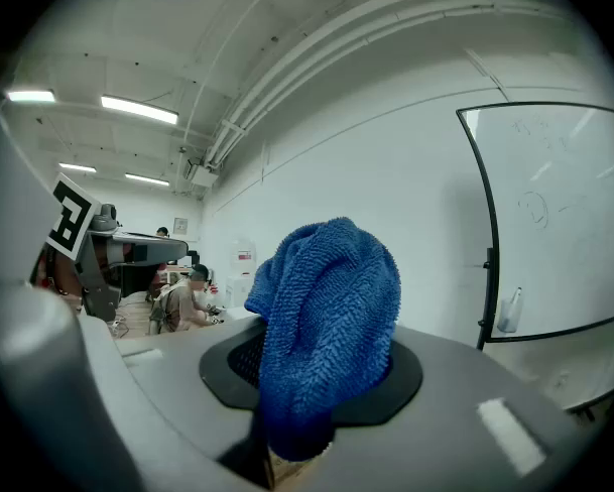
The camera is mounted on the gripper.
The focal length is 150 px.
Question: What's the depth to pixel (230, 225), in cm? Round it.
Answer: ~254 cm.

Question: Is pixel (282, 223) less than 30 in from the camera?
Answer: No.

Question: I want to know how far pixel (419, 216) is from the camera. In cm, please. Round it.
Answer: ~70 cm.

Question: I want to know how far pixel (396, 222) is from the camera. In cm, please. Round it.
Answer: ~79 cm.

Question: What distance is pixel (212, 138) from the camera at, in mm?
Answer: ~2274 mm.

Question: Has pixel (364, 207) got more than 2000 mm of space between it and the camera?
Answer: No.

